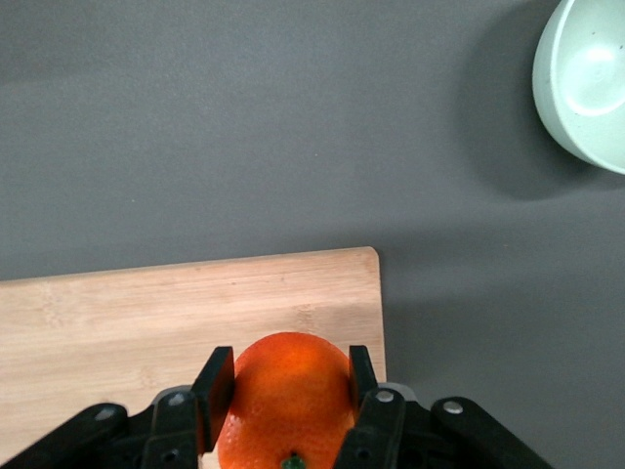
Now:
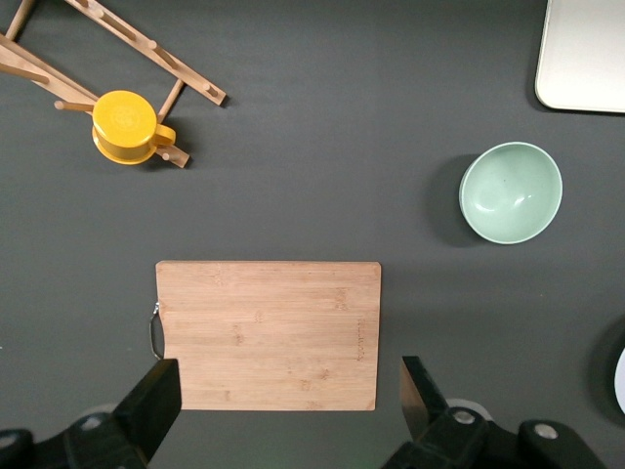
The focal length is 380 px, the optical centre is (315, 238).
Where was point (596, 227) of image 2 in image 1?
out of view
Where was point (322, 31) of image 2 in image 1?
out of view
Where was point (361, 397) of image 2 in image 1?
out of view
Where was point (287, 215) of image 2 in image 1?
[174, 169]
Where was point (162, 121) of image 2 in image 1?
out of view
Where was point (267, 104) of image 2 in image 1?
out of view
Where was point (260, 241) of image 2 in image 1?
[128, 229]
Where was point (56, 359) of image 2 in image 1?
out of view
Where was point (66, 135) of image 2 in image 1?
out of view
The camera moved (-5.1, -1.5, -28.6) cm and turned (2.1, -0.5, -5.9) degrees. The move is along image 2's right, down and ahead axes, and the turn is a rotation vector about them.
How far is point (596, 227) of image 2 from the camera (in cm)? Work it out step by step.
In image 1: out of view, so can't triangulate
Depth: about 56.4 cm
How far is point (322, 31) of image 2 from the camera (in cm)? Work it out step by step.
In image 1: out of view, so can't triangulate
Depth: about 51.2 cm
